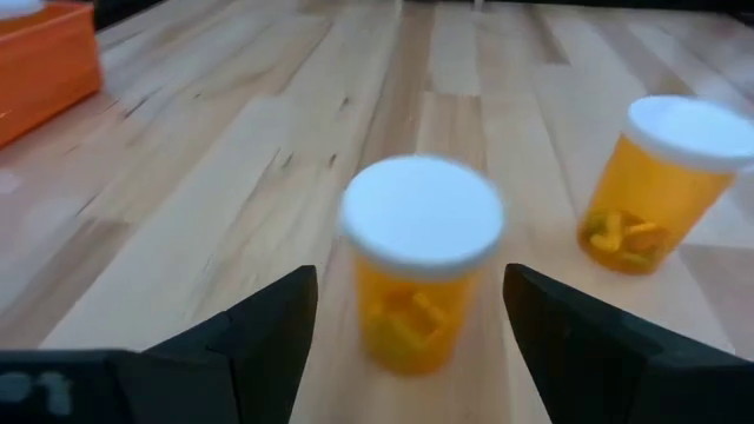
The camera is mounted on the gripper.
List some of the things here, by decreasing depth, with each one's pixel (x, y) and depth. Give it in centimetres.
- orange plastic bin: [48, 58]; 25.0 cm
- orange pill bottle: [673, 158]; 13.3 cm
- orange pill bottle: [421, 231]; 9.5 cm

